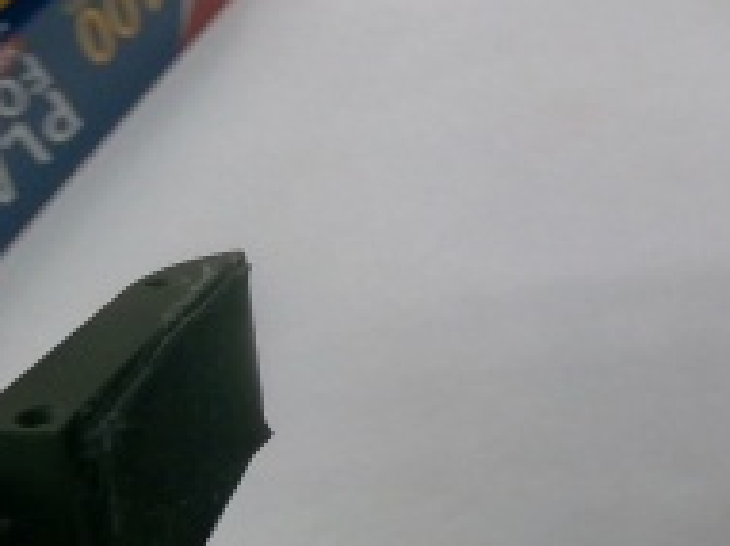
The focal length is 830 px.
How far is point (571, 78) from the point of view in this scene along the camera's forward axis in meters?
0.215

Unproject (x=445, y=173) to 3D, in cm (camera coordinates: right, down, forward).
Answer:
(2.1, -2.5, 20.8)

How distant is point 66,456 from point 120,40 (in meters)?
0.231

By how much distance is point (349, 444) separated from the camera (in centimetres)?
16.8

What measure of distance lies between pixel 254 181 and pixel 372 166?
0.033 meters

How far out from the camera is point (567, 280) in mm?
174

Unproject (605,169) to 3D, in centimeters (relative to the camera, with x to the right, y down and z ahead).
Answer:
(5.7, -2.5, 19.0)

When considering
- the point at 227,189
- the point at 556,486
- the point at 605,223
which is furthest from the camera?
the point at 227,189

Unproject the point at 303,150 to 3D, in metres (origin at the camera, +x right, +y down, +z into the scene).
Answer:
(-0.015, -0.033, 0.234)

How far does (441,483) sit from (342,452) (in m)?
0.023

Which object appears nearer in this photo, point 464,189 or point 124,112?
point 464,189

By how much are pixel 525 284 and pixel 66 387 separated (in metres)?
0.120

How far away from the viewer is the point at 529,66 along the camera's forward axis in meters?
0.224

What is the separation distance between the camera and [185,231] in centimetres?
22.8

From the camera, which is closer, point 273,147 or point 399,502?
point 399,502

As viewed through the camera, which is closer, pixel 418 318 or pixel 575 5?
pixel 418 318

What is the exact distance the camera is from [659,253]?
0.557 feet

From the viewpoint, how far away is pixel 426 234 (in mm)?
198

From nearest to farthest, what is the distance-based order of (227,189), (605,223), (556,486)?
(556,486), (605,223), (227,189)

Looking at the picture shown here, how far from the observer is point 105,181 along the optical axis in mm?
254

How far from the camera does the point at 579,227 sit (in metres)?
0.182

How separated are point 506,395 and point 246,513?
5.5cm

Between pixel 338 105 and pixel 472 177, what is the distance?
5.6 cm
